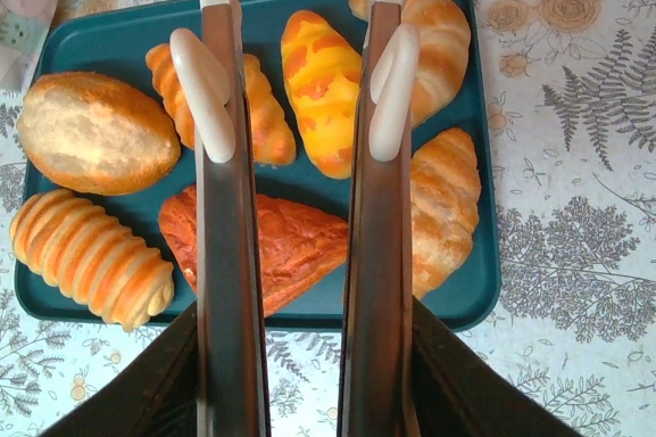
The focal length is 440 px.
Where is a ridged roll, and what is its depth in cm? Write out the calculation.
Position in the image: (91, 257)
Edges: (65, 295), (119, 223)
Size in pixels = sqrt((119 - 65)**2 + (295 - 223)**2) = 90 px
Physical size ~ 6.3 cm
Distance from the camera = focal length * physical size / size in pixels = 440 * 6.3 / 90 = 30.8 cm
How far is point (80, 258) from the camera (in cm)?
32.1
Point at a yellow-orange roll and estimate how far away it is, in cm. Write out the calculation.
Position in the image: (321, 90)
Edges: (321, 16), (321, 172)
Size in pixels = 172 - 16 = 156 px
Physical size ~ 11.4 cm
Distance from the camera = focal length * physical size / size in pixels = 440 * 11.4 / 156 = 32.2 cm
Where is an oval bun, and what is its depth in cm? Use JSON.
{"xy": [97, 132], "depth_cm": 32.1}
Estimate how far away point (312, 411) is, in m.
0.304
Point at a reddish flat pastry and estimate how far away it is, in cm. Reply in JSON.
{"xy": [298, 238], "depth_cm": 28.6}
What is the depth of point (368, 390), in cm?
7.1
